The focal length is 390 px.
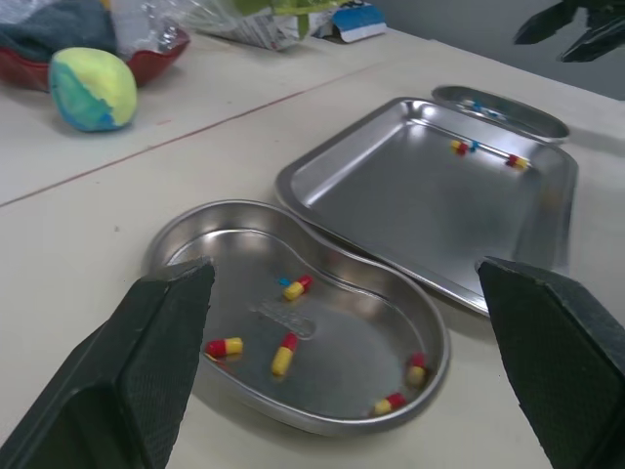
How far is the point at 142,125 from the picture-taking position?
36.1 centimetres

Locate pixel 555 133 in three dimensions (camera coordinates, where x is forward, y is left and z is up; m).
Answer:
(0.490, -0.309, 0.135)

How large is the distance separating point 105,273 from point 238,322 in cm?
8.4

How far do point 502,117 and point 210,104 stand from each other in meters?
0.39

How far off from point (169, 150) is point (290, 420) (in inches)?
10.17

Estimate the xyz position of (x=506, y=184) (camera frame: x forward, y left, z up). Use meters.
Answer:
(0.387, -0.193, 0.055)

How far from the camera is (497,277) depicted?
0.294 feet

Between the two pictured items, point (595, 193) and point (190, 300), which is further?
point (595, 193)

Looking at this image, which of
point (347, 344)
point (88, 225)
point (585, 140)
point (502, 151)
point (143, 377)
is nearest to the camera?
point (143, 377)

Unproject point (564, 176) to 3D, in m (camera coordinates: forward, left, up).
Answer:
(0.382, -0.250, 0.062)

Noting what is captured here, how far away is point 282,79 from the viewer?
510 mm

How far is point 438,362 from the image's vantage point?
192 mm

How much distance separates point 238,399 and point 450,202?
257mm

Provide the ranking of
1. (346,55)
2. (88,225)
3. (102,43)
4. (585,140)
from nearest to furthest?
(88,225) < (102,43) < (585,140) < (346,55)

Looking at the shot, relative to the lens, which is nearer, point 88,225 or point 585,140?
point 88,225

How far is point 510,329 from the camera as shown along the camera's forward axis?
0.09 meters

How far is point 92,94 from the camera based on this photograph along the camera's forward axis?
1.010ft

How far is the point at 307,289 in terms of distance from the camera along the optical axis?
0.24m

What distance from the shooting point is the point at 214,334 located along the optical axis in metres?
0.21

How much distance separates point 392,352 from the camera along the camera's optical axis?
213mm

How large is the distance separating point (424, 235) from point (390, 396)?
144mm

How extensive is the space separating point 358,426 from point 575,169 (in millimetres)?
364

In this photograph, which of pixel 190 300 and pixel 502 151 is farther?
pixel 502 151
